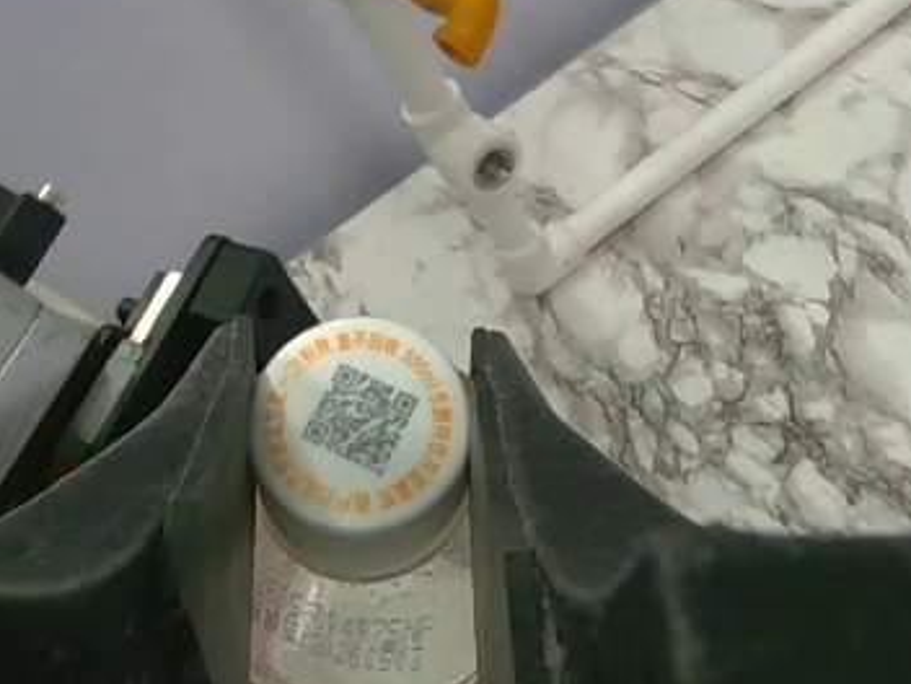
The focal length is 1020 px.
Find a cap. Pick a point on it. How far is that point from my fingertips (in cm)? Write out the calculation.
Where the fingertips would meet: pixel (379, 355), depth ≈ 14.9 cm
Cap: pixel (363, 408), depth ≈ 12.9 cm
Forward = object depth − fingertip depth = 12.9 − 14.9 = -2.0 cm
Right of the fingertips ≈ -0.1 cm
Down from the fingertips ≈ 0.4 cm
Distance = √(forward² + right² + down²) = √((-2.0)² + (-0.1)² + 0.4²) = 2.0 cm
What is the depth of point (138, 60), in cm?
67.7
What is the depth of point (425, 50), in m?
0.522
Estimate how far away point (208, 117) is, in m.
0.723
